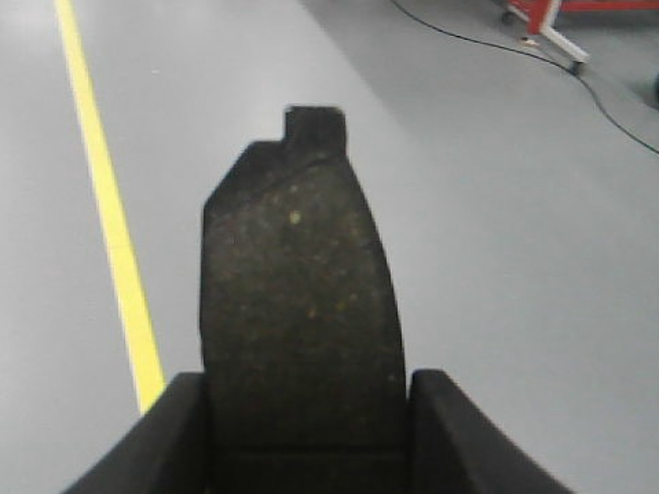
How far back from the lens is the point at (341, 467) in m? 0.12 m
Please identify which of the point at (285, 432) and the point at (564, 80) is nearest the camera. The point at (285, 432)
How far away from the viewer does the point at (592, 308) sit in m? 1.70 m
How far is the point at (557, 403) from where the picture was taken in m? 1.46 m
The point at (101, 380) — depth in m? 1.36 m
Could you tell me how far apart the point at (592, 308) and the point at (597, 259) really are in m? 0.21 m
